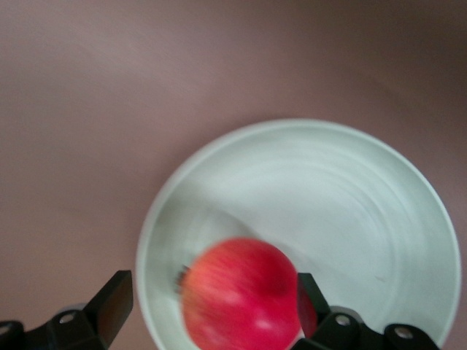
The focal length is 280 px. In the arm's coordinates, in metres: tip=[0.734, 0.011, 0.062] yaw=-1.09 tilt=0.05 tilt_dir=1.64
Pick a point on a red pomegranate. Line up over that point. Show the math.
Red pomegranate: at (238, 288)
Going straight down, the gripper lands at: (218, 272)
Gap right in the image ≈ 0.013 m
Gap up in the image ≈ -0.008 m
Image right, in the arm's axes = (cos(yaw), sin(yaw)) = (cos(-1.09), sin(-1.09)) = (0.462, -0.887)
Image up, in the arm's axes = (-sin(yaw), cos(yaw)) = (0.887, 0.462)
Move = gap right · image right + gap up · image up = 0.013 · (0.462, -0.887) + (-0.008) · (0.887, 0.462) = (-0.001, -0.015) m
New position = tip + move = (0.734, 0.011) + (-0.001, -0.015) = (0.733, -0.004) m
Length of the move = √((-0.001)² + (-0.015)²) = 0.015 m
Lined up before moving (within 0.02 m)? 0.015 < 0.02, so yes
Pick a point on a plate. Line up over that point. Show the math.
Plate: at (317, 189)
Going straight down, the gripper lands at: (218, 272)
Gap right in the image ≈ 0.071 m
Gap up in the image ≈ 0.044 m
Image right, in the arm's axes = (cos(yaw), sin(yaw)) = (cos(-1.09), sin(-1.09)) = (0.462, -0.887)
Image up, in the arm's axes = (-sin(yaw), cos(yaw)) = (0.887, 0.462)
Move = gap right · image right + gap up · image up = 0.071 · (0.462, -0.887) + 0.044 · (0.887, 0.462) = (0.072, -0.043) m
New position = tip + move = (0.734, 0.011) + (0.072, -0.043) = (0.806, -0.032) m
Length of the move = √(0.072² + (-0.043)²) = 0.084 m
Lined up before moving (within 0.02 m)? 0.084 ≥ 0.02, so no
